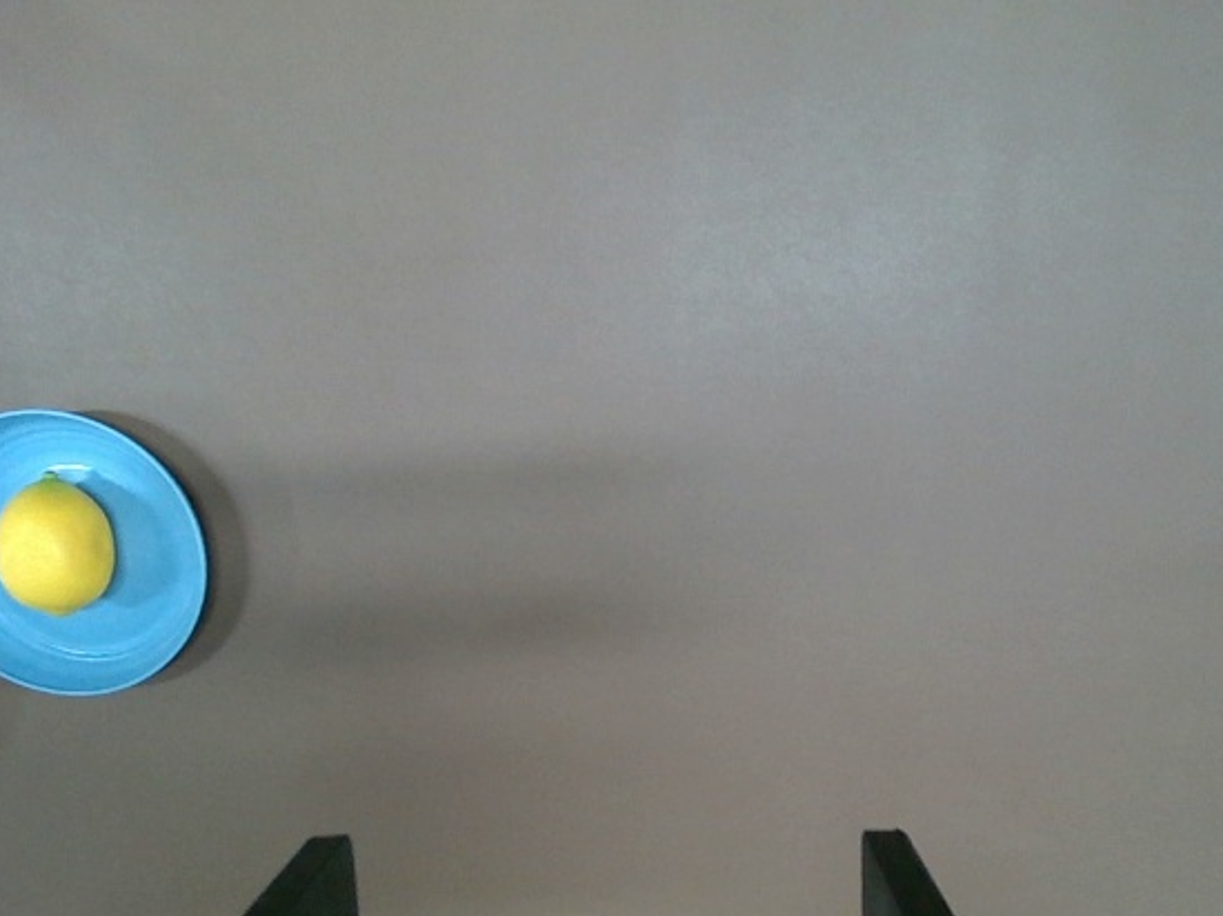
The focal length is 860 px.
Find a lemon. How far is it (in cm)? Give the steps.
Pixel: (52, 528)
Edges: (16, 493), (88, 601)
Size in pixels = sqrt((88 - 16)^2 + (601 - 493)^2) = 130 px
Actual size: about 7.9 cm
Depth = focal length * actual size / size in pixels = 860 * 7.9 / 130 = 52.3 cm
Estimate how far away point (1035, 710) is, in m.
0.615
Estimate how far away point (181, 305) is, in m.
0.562
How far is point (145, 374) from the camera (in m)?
0.571
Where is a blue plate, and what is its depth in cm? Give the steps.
Pixel: (107, 648)
Edges: (78, 416), (78, 694)
Size in pixels = 694 - 416 = 278 px
Actual size: about 19.4 cm
Depth = focal length * actual size / size in pixels = 860 * 19.4 / 278 = 60.0 cm
